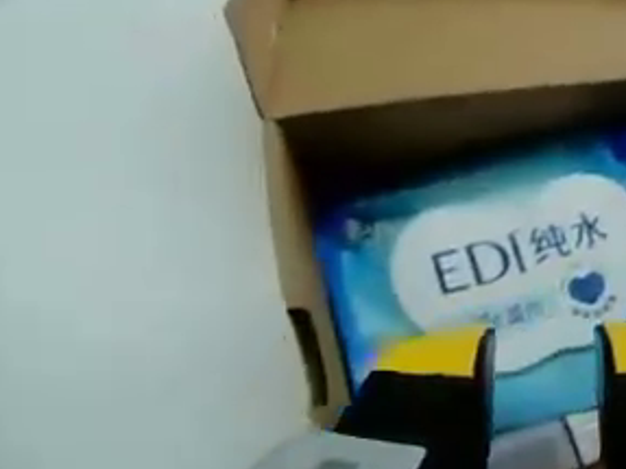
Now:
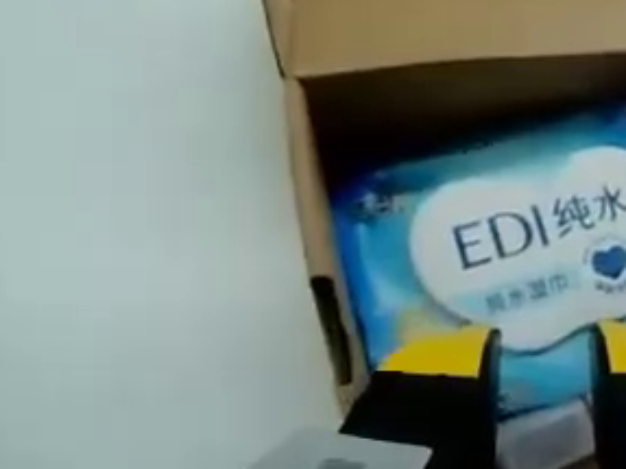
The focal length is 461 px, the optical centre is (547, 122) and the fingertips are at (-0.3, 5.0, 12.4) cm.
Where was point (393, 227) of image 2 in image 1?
[375, 254]
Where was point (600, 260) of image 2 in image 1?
[577, 287]
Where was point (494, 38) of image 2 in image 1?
[477, 69]
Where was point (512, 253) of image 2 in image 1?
[490, 280]
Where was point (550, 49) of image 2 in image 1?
[534, 79]
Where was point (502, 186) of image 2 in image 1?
[481, 215]
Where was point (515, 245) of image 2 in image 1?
[493, 272]
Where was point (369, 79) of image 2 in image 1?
[349, 116]
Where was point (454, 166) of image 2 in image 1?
[434, 196]
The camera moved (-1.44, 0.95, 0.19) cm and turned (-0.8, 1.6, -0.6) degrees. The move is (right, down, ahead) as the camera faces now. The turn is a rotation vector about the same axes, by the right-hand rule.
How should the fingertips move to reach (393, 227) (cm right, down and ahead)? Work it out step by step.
Same point in image 1: (375, 254)
Lens distortion: too large to triangulate
Depth ≈ 16.7 cm
Right of the camera ≈ -5.9 cm
Down from the camera ≈ 4.1 cm
Offset = (right, down, depth) - fingertips = (-5.9, 4.1, 16.7) - (-0.3, 5.0, 12.4) = (-5.6, -0.9, 4.3) cm
Is that point where the fingertips would close? no
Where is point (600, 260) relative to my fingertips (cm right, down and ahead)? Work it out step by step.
Same point in image 1: (577, 287)
Lens distortion: small
With the camera's turn undone = (577, 287) rotated by (0.8, -1.6, 0.6) degrees = (562, 280)
Disparity in x = 562 - 600 = -38 px
Pixels from centre = 562 - 547 = 15 px
Depth = (focal length × move right - pixels from centre × move ahead) / disparity = (461 × (-1.44) - 15 × 0.19) / (-38) = (-663.84 - 2.85) / (-38) = -666.69 / (-38) = 17.5 cm
Right of the camera ≈ 2.1 cm
Down from the camera ≈ 5.5 cm
Offset = (right, down, depth) - fingertips = (2.1, 5.5, 17.5) - (-0.3, 5.0, 12.4) = (2.4, 0.5, 5.1) cm
Is that point where the fingertips would close? no
